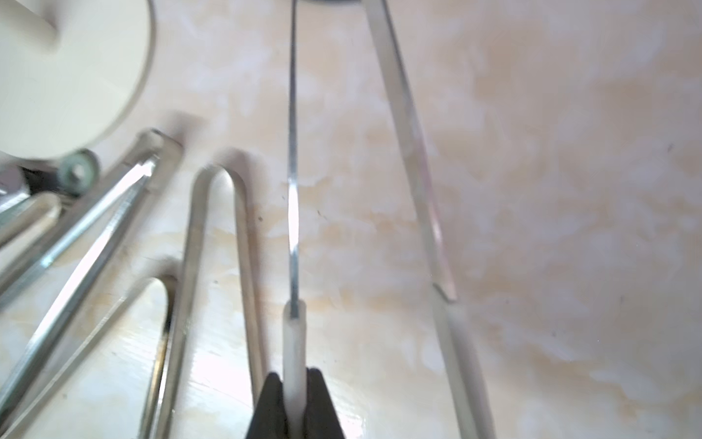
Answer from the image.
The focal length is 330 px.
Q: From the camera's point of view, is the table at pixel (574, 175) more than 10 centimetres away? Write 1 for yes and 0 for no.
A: 1
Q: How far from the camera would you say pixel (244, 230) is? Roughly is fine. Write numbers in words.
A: seventeen centimetres
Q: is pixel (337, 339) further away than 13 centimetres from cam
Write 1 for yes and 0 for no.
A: 1
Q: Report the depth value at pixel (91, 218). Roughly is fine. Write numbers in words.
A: seventeen centimetres
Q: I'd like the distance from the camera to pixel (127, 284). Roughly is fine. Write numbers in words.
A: seventeen centimetres
